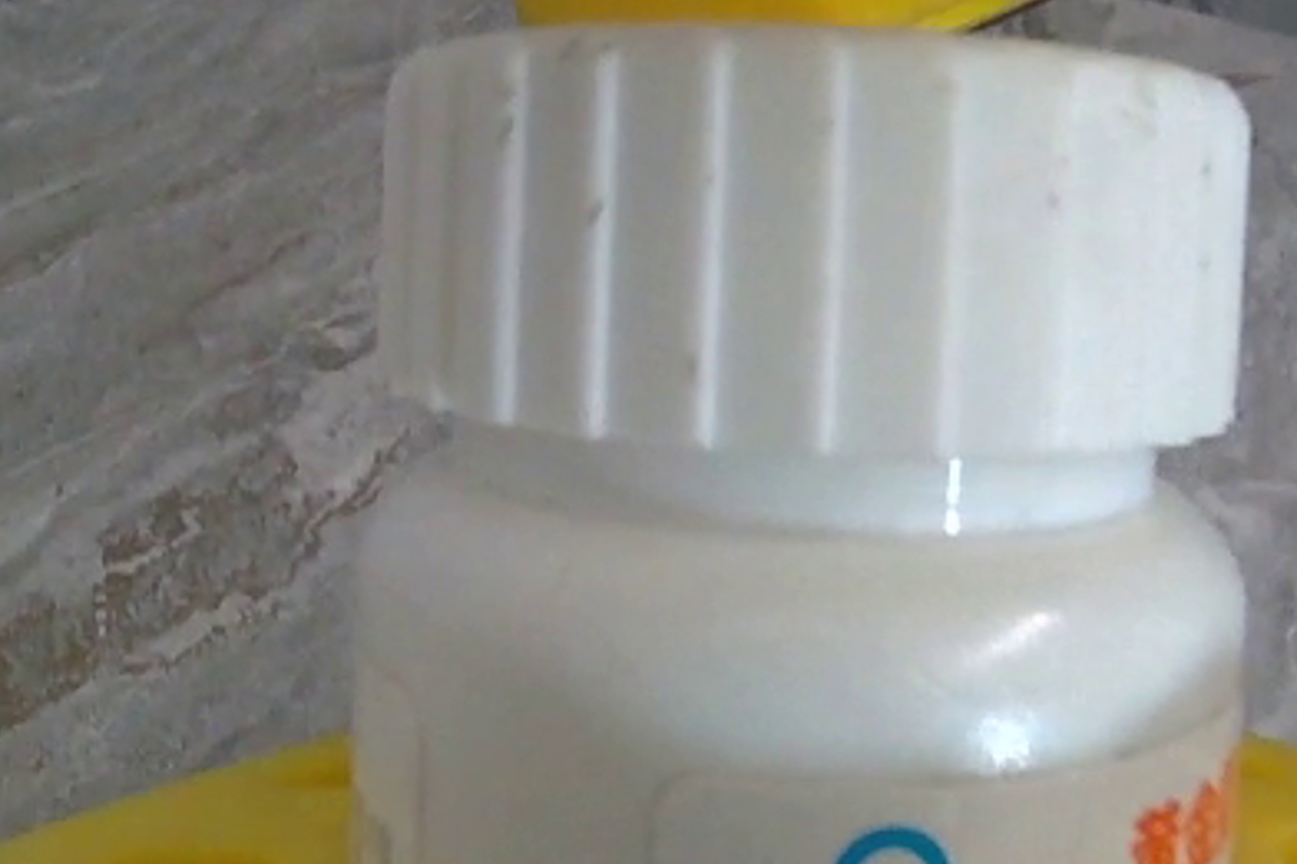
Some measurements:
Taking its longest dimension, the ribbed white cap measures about 3.6 cm.
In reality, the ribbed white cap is 1.5 cm wide.
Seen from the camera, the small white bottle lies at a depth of 4.5 cm.
